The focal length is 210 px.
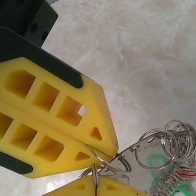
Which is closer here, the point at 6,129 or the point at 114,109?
the point at 6,129

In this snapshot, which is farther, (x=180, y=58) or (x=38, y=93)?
(x=180, y=58)

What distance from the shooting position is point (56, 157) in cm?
9.2

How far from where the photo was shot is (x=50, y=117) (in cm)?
8.6

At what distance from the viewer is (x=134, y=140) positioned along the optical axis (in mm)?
303

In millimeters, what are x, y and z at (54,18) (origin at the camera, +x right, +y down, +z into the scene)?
(-28, -51, 139)

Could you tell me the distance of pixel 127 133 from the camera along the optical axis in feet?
1.025

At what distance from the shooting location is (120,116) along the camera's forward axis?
0.330 metres

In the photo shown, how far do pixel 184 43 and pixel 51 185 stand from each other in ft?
1.035

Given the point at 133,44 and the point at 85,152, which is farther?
the point at 133,44

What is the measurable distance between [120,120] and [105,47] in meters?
0.167

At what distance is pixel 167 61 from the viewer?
359 millimetres

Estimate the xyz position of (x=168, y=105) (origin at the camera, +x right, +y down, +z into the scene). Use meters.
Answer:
(0.105, 0.011, 0.316)

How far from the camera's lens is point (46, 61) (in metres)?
0.083

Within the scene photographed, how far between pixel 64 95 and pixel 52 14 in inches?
2.82

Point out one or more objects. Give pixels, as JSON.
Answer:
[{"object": "keyring", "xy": [165, 148]}]

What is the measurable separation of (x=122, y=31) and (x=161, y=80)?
0.486 ft

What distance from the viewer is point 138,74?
36.3 centimetres
